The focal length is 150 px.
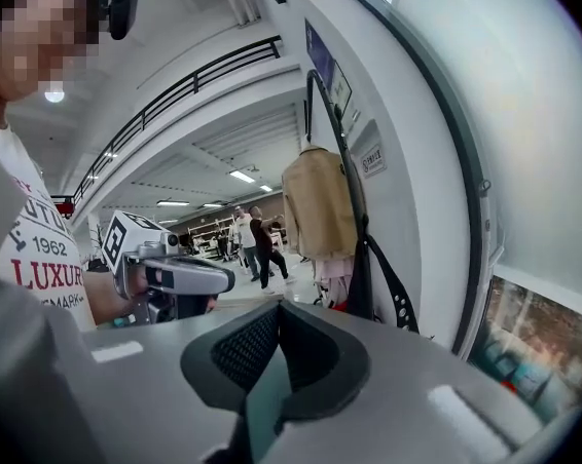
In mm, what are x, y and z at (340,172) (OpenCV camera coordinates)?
(315, -369, 915)

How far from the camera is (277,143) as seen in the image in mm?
3040

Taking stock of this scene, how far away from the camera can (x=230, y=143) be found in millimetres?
2520

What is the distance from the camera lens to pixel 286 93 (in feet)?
4.447

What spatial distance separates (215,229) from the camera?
16.760 ft

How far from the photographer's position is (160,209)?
446.5 centimetres

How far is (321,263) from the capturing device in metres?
1.224

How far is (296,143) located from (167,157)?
2.620 m

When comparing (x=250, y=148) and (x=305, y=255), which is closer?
(x=305, y=255)

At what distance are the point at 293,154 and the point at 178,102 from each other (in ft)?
9.465

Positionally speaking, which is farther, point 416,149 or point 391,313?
point 391,313

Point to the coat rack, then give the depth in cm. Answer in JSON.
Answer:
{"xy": [334, 117], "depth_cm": 35.7}

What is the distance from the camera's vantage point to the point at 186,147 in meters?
1.968

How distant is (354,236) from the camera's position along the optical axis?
949 millimetres

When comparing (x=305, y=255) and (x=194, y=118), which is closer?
(x=305, y=255)

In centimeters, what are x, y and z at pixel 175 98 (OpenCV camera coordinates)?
(-187.8, -217.5, 163.8)

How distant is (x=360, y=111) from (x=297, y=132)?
2.735 m

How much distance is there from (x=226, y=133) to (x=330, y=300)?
2770 millimetres

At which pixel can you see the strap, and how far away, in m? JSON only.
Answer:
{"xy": [398, 291], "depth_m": 0.385}
